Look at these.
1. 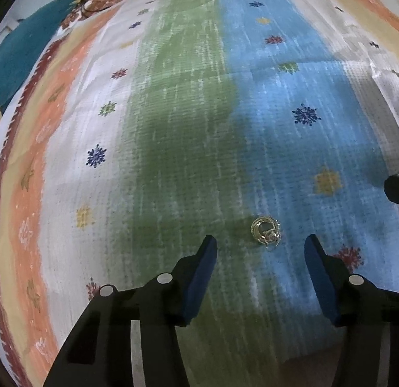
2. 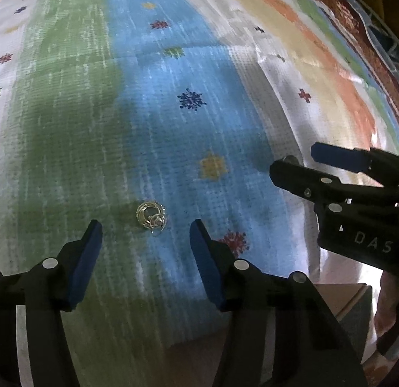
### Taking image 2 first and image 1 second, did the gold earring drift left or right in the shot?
Right.

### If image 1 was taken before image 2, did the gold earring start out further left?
No.

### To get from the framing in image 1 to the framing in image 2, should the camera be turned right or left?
Right.

